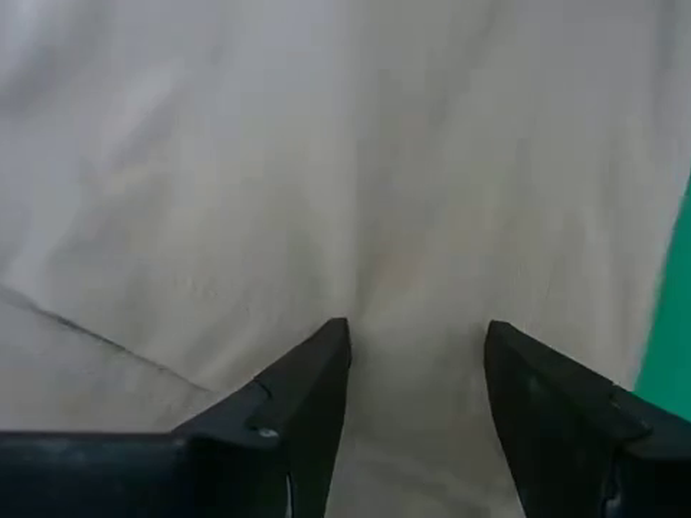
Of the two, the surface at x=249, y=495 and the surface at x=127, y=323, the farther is the surface at x=127, y=323.
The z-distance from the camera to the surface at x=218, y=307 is 11.4 cm.
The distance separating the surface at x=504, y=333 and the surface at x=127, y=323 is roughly 8.8 cm.
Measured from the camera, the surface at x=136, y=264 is 11.6 cm away.
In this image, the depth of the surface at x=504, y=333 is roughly 9.6 cm.
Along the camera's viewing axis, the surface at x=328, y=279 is 11.7 cm out.
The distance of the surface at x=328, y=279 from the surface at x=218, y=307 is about 2.8 cm.
